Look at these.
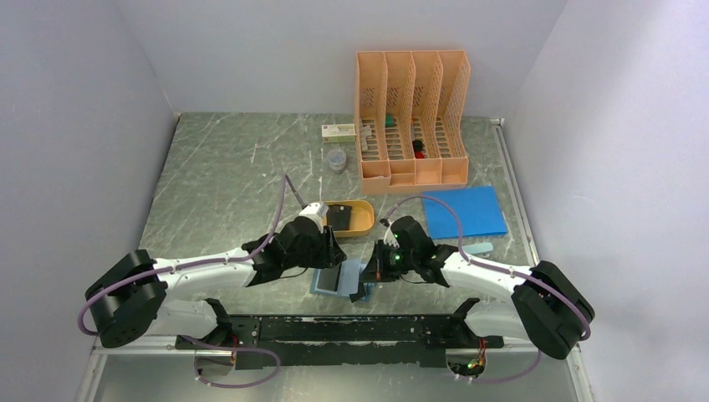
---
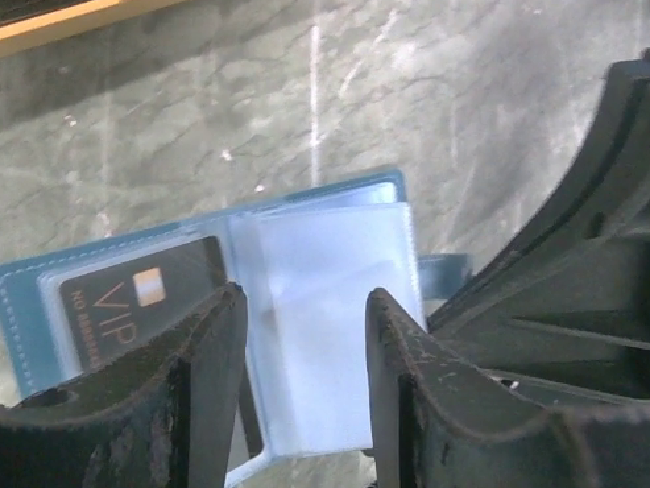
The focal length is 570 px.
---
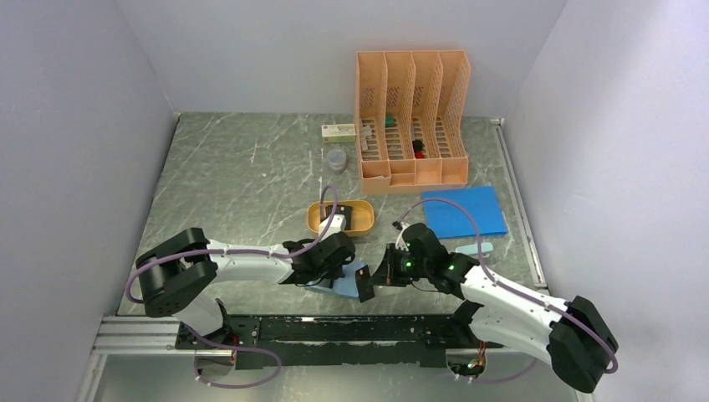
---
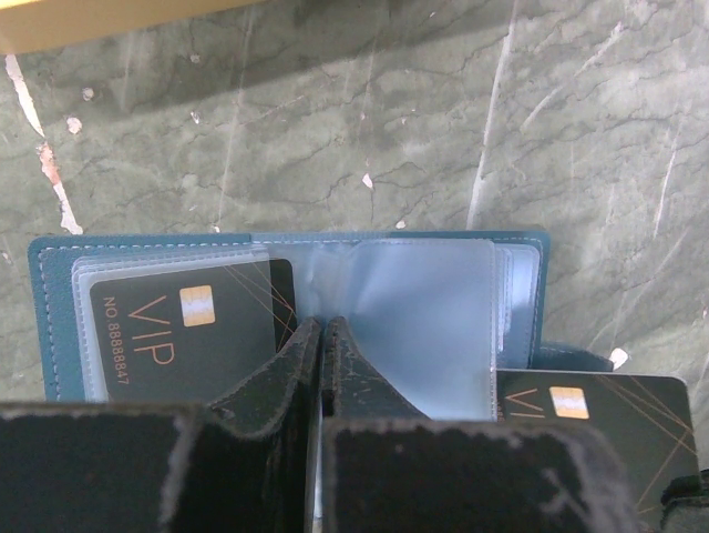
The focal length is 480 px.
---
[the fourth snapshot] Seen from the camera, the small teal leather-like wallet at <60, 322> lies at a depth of 13.1 cm.
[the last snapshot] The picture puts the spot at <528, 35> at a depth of 14.8 cm.
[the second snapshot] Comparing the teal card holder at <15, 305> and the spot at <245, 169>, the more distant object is the spot at <245, 169>.
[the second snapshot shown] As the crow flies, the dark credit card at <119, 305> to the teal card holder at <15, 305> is 3.0 cm.
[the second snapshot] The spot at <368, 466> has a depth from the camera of 25.8 cm.
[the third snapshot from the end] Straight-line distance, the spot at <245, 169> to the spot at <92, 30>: 6.7 cm.
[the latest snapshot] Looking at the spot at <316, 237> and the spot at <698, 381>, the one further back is the spot at <698, 381>.
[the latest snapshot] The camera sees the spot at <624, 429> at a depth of 12.8 cm.
